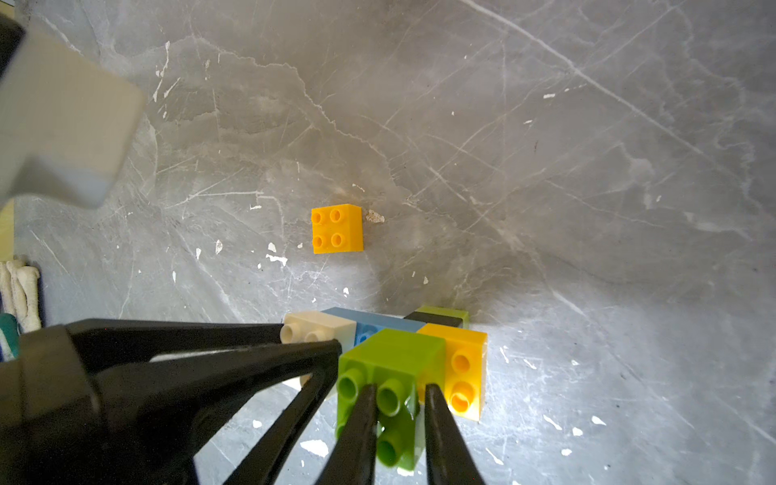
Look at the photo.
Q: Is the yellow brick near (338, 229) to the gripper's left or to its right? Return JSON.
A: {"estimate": "left"}
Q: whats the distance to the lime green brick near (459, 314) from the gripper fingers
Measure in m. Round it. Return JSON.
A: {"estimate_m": 0.08}
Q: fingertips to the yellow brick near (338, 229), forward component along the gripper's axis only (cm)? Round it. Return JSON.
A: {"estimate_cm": 10}
